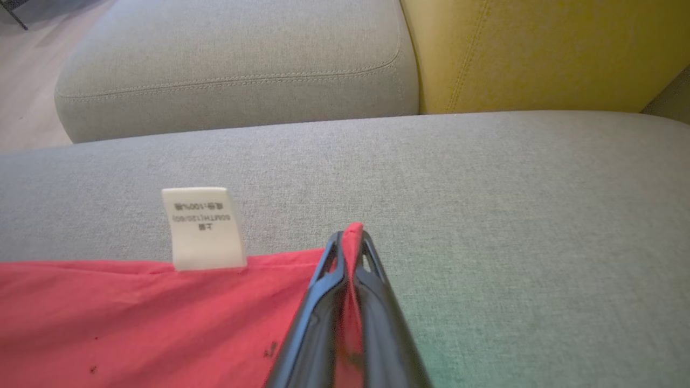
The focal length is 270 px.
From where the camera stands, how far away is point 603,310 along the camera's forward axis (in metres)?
0.13

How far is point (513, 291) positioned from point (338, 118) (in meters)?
0.31

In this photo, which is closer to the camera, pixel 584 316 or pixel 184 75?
pixel 584 316

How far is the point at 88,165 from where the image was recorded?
0.797ft

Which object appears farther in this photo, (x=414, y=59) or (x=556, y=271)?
(x=414, y=59)

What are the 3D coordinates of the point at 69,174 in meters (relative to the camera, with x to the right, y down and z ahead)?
(-0.258, -0.038, 0.237)

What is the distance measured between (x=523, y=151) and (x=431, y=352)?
15.9 centimetres

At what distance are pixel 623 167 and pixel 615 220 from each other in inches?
2.10

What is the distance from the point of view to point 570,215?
16.1cm

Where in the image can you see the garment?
[135, 318]

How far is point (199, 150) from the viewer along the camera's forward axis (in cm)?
23.4

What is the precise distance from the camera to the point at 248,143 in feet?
0.76

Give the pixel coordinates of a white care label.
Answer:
(204, 228)

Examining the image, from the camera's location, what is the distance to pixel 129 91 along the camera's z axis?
368mm

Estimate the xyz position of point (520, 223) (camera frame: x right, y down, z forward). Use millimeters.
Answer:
(106, 5, 160)

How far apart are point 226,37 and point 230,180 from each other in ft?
0.94

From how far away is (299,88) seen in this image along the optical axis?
1.166ft

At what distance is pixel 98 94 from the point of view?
37.5 cm

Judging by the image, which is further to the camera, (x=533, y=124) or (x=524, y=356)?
(x=533, y=124)
